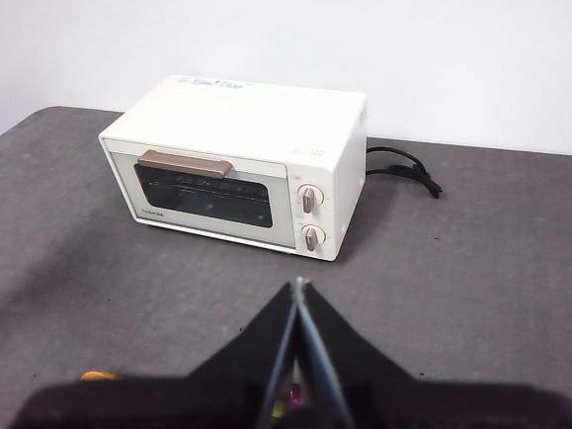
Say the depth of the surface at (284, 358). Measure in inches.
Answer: 3.8in
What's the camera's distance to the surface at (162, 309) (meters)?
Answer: 0.667m
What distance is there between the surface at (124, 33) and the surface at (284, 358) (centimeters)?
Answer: 103.9cm
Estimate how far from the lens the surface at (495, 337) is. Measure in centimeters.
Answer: 59.0cm
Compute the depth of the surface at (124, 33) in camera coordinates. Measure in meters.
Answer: 0.979m
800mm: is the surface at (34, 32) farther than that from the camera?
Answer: yes
